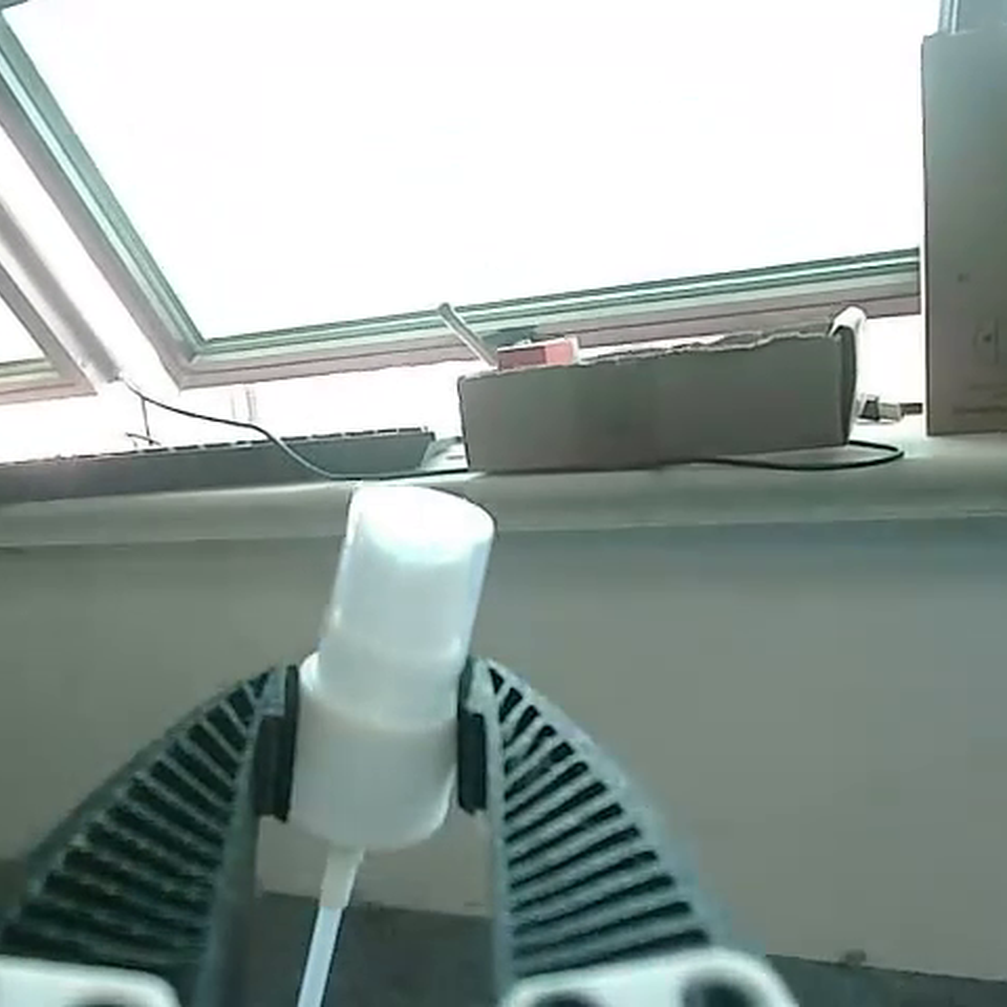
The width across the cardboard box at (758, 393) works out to 0.051 m.
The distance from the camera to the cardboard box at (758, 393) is 0.400 m.
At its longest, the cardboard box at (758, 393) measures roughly 0.172 m.
